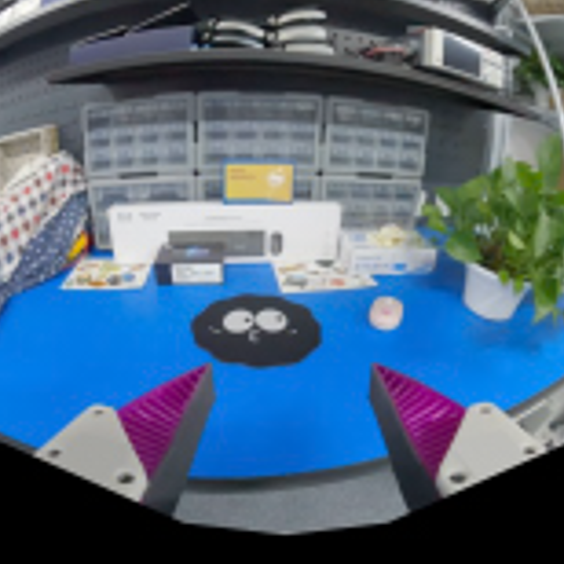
How far away does the mouse at pixel column 386, row 316 sit from the point where this was shot?
Answer: 20.9 inches
What is the depth value of the surface at column 496, row 141?
Answer: 33.8 inches
Pick the nearer of the surface at column 148, row 437 and the surface at column 192, row 166.
Answer: the surface at column 148, row 437
Checking: how far is the surface at column 309, row 250 from my camera right now?
Answer: 29.6 inches
what depth is the surface at column 448, row 338 at
Answer: 20.2 inches
Determine whether the surface at column 335, row 441 is positioned at a distance of less than 8.6 inches from the camera.
Answer: no
